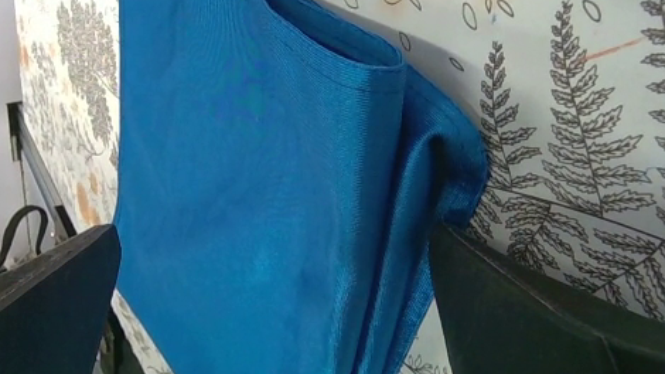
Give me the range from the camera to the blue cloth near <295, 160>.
198 mm.
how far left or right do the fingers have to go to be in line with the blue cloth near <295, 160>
7 mm right, approximately.
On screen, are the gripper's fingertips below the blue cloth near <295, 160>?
Yes.
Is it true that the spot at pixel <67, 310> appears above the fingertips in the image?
No.
